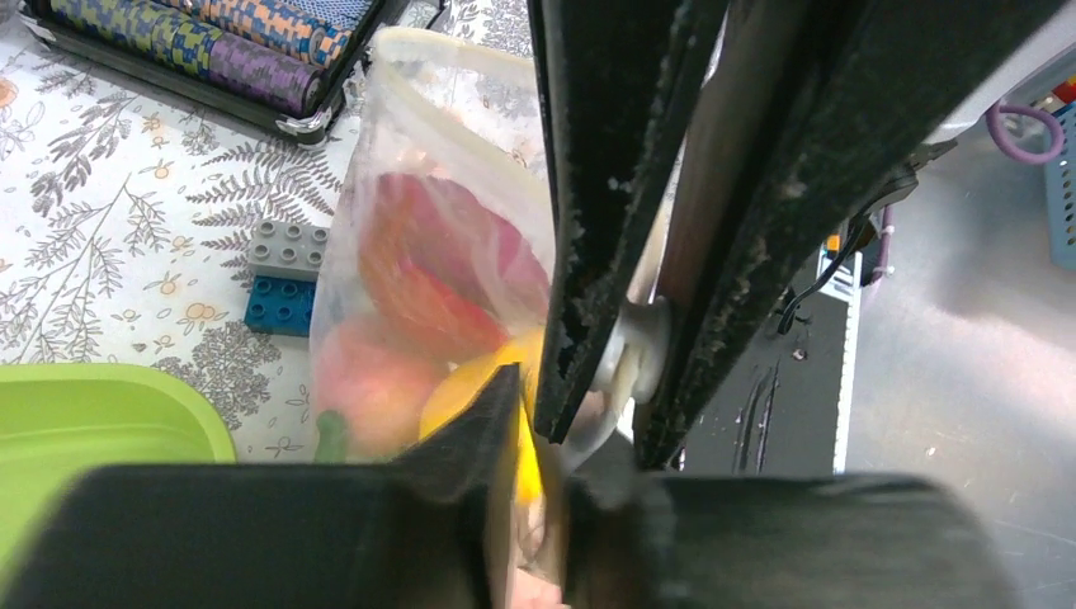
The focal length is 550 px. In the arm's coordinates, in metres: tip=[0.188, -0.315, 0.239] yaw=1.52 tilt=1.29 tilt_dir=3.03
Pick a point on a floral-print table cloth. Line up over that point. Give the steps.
Floral-print table cloth: at (144, 183)
Going straight down, the gripper lands at: (532, 378)
Error right in the image ≈ -0.231 m
Error up in the image ≈ 0.186 m
Image right, in the arm's axes = (cos(yaw), sin(yaw)) = (cos(1.52), sin(1.52)) = (0.051, 0.999)
Image up, in the arm's axes = (-sin(yaw), cos(yaw)) = (-0.999, 0.051)
Move = error right × image right + error up × image up = -0.231 × (0.051, 0.999) + 0.186 × (-0.999, 0.051) = (-0.198, -0.221) m
New position = tip + move = (0.188, -0.315) + (-0.198, -0.221) = (-0.010, -0.536) m
Distance to move = √((-0.198)² + (-0.221)²) = 0.297 m
Lined up before moving (within 0.02 m)? 0.297 ≥ 0.02, so no
